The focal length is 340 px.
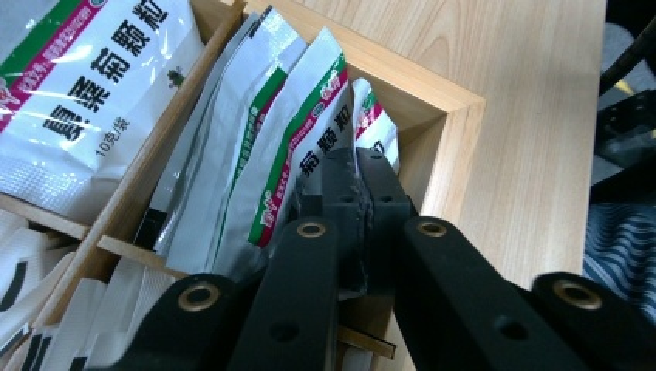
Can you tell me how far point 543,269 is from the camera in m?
0.18

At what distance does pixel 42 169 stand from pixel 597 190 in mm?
520

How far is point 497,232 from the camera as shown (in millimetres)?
182

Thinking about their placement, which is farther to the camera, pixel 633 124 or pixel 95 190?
pixel 633 124

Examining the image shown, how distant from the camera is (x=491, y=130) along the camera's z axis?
0.652ft

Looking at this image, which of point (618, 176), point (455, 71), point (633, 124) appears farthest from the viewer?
point (633, 124)

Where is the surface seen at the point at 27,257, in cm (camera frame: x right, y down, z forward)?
(-6.3, 1.5, 7.0)

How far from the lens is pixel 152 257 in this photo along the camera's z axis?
2.89 inches

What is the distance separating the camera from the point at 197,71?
0.291 feet

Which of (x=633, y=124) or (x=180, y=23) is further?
(x=633, y=124)

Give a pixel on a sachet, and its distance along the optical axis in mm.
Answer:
(310, 139), 90 mm

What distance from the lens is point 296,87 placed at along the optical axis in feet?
0.29

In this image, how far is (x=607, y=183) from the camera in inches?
15.90

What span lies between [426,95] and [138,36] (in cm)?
8.2

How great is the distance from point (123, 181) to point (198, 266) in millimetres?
27

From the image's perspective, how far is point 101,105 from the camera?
0.278 feet

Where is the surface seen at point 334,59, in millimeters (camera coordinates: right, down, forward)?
(2, -35, 94)
